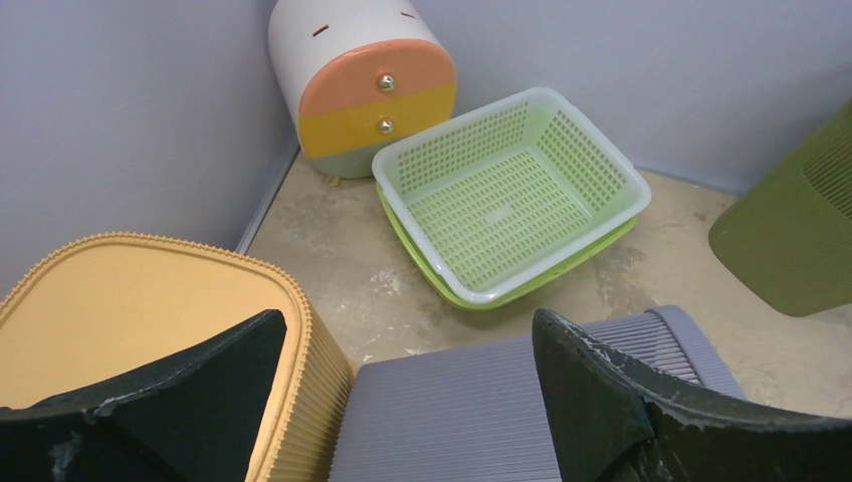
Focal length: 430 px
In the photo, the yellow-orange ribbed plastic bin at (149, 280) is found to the left of the gripper.
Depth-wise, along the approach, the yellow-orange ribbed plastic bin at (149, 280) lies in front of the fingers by 10 centimetres.
